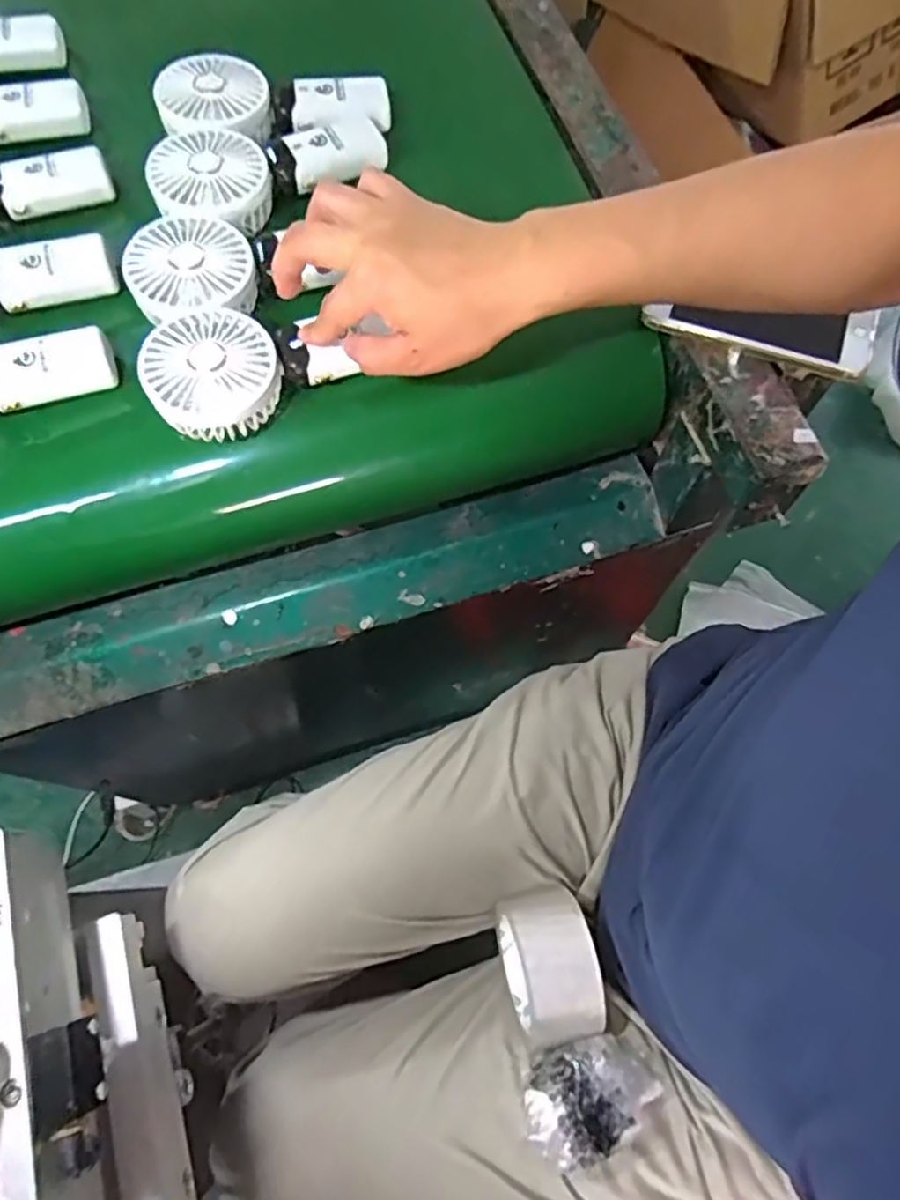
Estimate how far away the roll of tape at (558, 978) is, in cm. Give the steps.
Edges: (531, 892), (575, 1041)
Actual size: about 10.9 cm
Size in pixels = sqrt((575 - 531)^2 + (1041 - 892)^2) = 155 px
Focal length: about 680 px
Distance = focal length * actual size / size in pixels = 680 * 10.9 / 155 = 47.8 cm
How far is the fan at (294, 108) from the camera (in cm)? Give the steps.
Edges: (151, 90), (392, 117)
Actual size: about 19.8 cm
Size in pixels = sqrt((392 - 151)^2 + (117 - 90)^2) = 243 px
Distance = focal length * actual size / size in pixels = 680 * 19.8 / 243 = 55.4 cm
